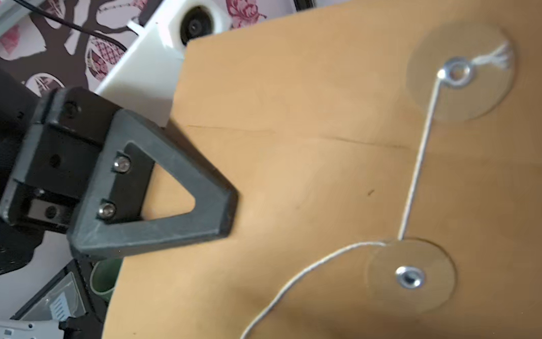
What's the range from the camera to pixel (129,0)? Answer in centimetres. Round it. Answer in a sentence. Measured from the camera, pixel (129,0) is 60 centimetres away.
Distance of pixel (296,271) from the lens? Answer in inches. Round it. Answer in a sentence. Looking through the camera, pixel (296,271) is about 4 inches away.
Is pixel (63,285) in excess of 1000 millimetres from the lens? Nope
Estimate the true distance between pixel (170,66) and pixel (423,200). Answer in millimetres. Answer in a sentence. A string stretched from pixel (170,66) to pixel (423,200) would measure 139 millimetres.
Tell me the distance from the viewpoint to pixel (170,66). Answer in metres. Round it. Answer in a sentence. Along the camera's viewing axis, pixel (170,66) is 0.18 metres out.
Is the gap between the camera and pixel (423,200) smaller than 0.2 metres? Yep
